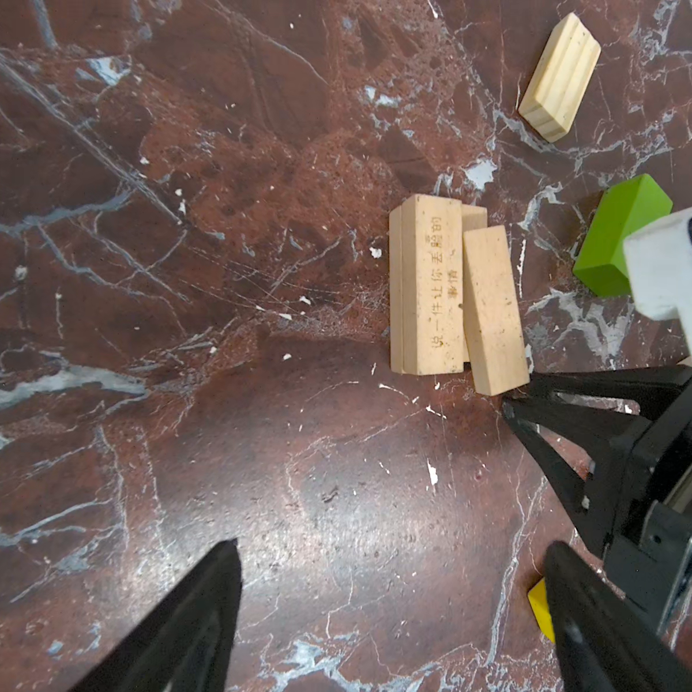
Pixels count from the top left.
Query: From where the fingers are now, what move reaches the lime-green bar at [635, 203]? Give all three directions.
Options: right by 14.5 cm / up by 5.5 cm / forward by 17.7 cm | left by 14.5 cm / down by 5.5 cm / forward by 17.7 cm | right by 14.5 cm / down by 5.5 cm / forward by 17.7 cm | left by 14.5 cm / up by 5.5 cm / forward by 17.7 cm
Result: right by 14.5 cm / up by 5.5 cm / forward by 17.7 cm
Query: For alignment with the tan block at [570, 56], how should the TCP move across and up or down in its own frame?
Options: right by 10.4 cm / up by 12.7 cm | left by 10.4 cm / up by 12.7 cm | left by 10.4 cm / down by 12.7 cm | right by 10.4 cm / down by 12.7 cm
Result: right by 10.4 cm / up by 12.7 cm
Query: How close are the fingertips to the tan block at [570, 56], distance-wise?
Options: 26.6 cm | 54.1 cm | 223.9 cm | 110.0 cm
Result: 26.6 cm
